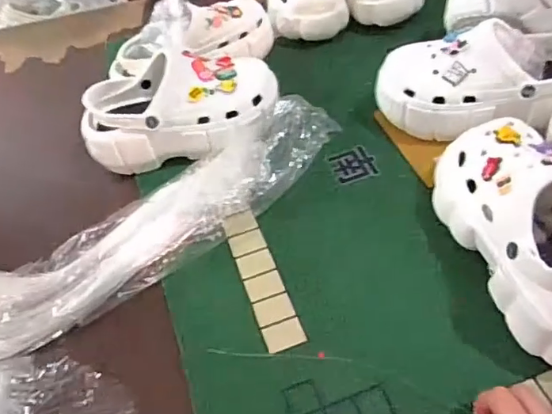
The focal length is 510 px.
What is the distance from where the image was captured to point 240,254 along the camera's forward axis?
57.6cm

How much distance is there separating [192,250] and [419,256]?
0.250 metres

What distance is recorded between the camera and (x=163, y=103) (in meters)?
0.619

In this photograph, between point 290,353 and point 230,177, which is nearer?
point 290,353

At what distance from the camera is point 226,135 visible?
637 millimetres

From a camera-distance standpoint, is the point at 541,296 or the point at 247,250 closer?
the point at 541,296

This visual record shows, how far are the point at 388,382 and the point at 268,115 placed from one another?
0.350 metres

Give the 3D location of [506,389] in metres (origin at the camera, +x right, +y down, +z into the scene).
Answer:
(0.184, 0.146, 0.400)

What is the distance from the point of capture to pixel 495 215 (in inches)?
18.78

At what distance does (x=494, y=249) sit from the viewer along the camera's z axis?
47.1 cm

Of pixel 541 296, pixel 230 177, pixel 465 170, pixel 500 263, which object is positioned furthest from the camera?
pixel 230 177

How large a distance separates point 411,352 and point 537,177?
19.6 cm

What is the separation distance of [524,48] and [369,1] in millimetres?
291

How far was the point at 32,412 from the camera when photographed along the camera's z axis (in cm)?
46.5

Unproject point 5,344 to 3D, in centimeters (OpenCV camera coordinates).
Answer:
(-25.1, 12.8, 47.7)

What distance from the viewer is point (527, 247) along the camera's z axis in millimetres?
435

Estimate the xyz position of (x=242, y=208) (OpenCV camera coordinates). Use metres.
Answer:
(-0.039, 0.002, 0.603)

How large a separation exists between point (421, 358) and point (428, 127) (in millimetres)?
292

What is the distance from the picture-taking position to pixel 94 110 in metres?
0.647

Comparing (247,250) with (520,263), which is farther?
(247,250)

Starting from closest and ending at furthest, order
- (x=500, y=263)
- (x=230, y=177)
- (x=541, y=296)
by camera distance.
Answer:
(x=541, y=296)
(x=500, y=263)
(x=230, y=177)

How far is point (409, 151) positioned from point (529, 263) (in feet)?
0.803

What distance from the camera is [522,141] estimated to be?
0.511 meters
